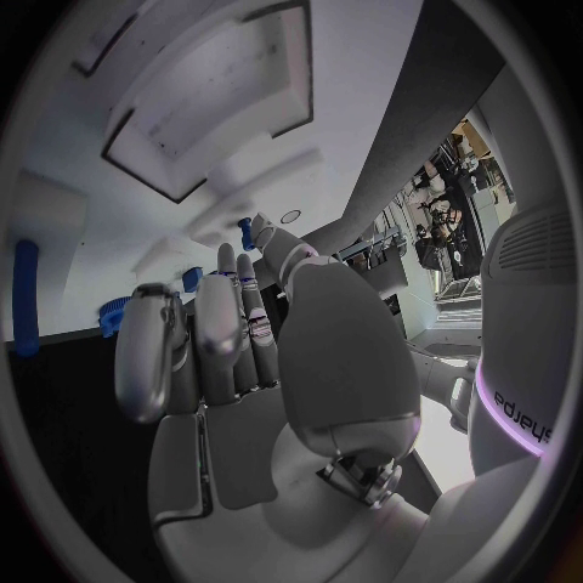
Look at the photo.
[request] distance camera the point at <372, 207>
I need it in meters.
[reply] It's about 0.272 meters away.
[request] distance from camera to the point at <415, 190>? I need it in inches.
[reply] Depth: 66.0 inches.
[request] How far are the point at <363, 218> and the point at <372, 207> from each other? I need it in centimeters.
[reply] Looks like 4.7 centimeters.
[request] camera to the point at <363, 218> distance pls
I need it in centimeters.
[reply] Its depth is about 31.8 centimeters.
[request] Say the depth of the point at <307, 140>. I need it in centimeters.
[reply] I'd estimate 8.4 centimeters.
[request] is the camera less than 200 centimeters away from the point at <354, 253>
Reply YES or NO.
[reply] YES.
